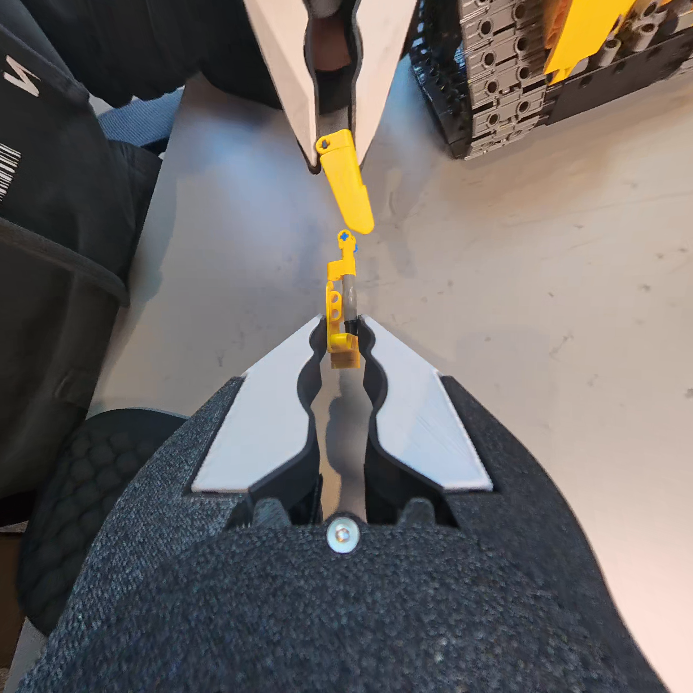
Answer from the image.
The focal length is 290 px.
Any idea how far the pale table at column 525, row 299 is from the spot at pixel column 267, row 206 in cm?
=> 19.0 centimeters
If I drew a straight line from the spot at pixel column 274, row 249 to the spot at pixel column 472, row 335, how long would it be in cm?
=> 14.8 centimeters
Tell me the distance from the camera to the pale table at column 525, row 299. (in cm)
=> 16.3 centimeters
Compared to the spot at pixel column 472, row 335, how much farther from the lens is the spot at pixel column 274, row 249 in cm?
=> 4.8 centimeters
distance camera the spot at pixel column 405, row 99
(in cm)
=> 21.9 centimeters
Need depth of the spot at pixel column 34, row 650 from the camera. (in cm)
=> 17.6 centimeters
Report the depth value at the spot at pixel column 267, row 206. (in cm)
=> 22.4 centimeters
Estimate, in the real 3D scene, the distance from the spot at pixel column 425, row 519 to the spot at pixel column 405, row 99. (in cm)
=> 27.5 centimeters
